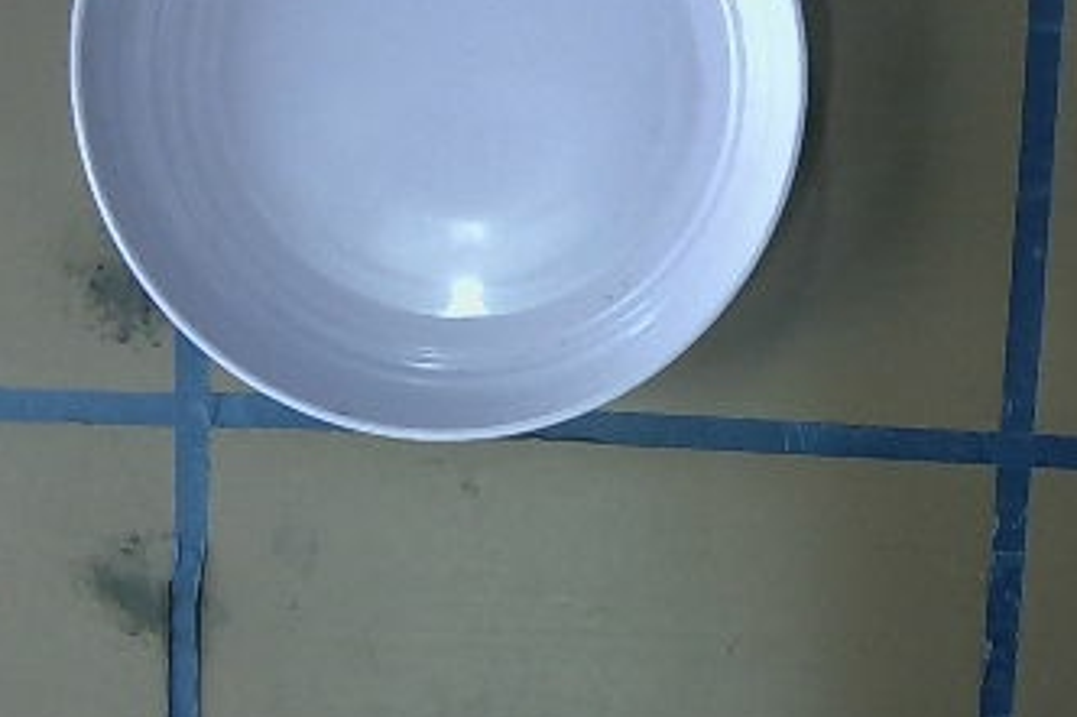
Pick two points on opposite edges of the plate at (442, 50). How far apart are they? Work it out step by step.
Actual size ≈ 19.8 cm
Edges: (72, 66), (802, 66)
Apparent size = 802 - 72 = 730 px
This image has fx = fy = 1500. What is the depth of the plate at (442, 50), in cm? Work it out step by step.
Depth = focal length · actual size / apparent size = 1500 · 19.8 / 730 = 40.7 cm
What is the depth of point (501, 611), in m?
0.442
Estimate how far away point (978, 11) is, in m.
0.427
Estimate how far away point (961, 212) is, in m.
0.431
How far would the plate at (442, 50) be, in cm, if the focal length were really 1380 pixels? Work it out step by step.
Depth = focal length · actual size / apparent size = 1380 · 19.8 / 730 = 37.4 cm
